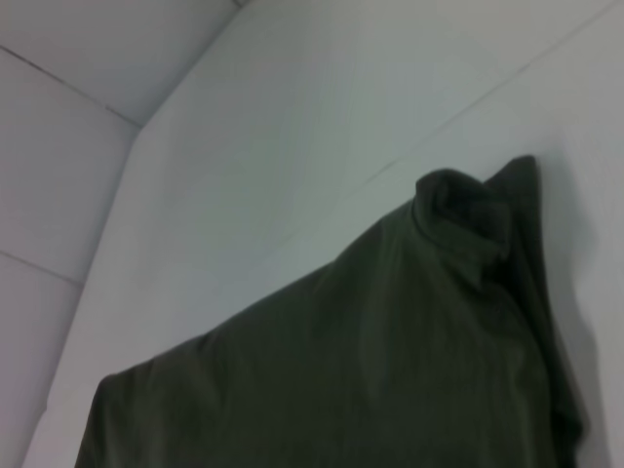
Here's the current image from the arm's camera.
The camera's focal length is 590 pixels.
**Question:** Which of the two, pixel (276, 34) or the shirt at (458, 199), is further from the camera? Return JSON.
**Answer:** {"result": "pixel (276, 34)"}

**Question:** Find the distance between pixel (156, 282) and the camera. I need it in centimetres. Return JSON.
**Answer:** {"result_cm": 71.5}

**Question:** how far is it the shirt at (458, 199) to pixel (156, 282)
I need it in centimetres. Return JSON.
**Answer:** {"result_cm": 51.0}

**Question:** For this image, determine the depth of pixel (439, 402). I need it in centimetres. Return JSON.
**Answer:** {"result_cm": 26.0}

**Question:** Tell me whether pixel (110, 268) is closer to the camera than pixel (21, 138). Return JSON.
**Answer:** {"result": true}

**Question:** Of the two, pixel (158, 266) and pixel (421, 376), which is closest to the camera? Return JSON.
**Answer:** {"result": "pixel (421, 376)"}

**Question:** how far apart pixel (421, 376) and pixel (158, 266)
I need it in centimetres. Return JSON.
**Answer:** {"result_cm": 52.8}

